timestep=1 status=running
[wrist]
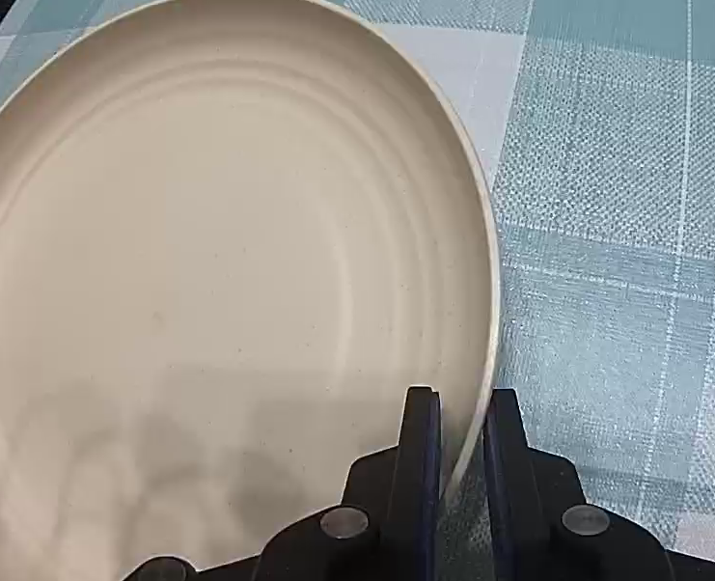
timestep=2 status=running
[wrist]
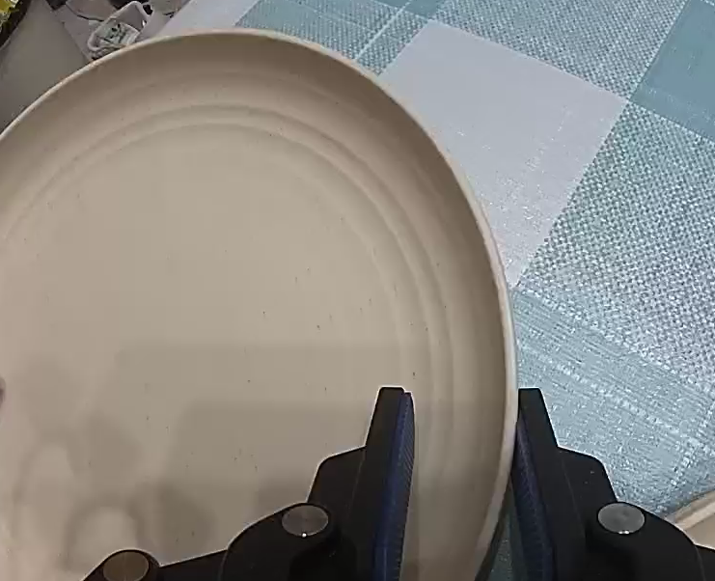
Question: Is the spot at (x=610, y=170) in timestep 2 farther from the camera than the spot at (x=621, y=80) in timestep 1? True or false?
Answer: false

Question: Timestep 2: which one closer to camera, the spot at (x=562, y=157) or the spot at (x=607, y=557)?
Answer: spot at (x=607, y=557)

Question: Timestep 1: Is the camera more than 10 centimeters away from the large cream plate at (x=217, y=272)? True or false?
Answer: true

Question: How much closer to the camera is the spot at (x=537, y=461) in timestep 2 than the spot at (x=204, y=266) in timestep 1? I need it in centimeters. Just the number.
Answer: 7.5

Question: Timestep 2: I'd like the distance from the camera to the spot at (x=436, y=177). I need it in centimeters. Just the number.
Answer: 13.6

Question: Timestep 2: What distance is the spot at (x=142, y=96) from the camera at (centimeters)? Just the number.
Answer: 17.8

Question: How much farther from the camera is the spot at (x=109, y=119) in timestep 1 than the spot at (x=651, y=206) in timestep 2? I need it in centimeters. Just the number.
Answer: 3.4

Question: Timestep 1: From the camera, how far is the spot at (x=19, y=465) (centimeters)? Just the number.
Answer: 16.3

